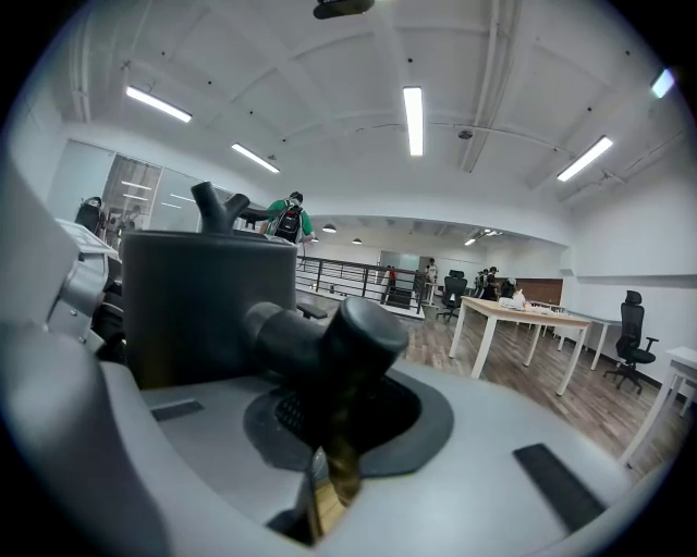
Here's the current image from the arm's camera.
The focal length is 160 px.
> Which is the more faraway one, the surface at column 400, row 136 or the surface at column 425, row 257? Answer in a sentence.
Of the surface at column 400, row 136 and the surface at column 425, row 257, the one with the larger depth is the surface at column 425, row 257.
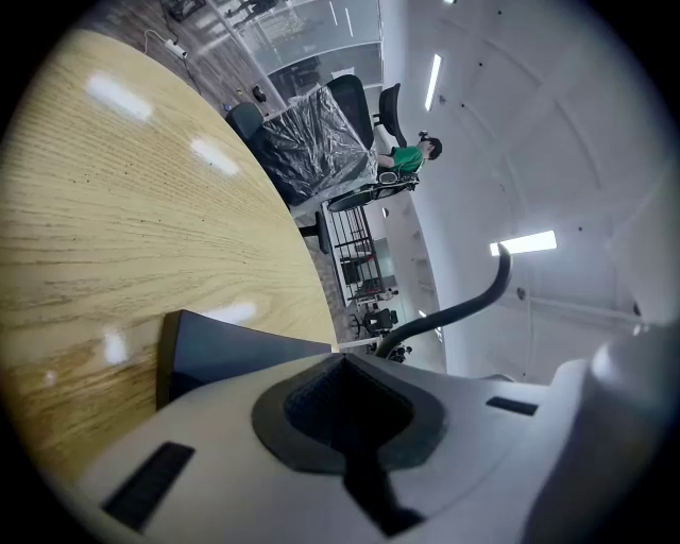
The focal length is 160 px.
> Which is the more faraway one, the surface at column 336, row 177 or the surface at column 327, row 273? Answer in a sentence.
Of the surface at column 336, row 177 and the surface at column 327, row 273, the one with the larger depth is the surface at column 327, row 273.
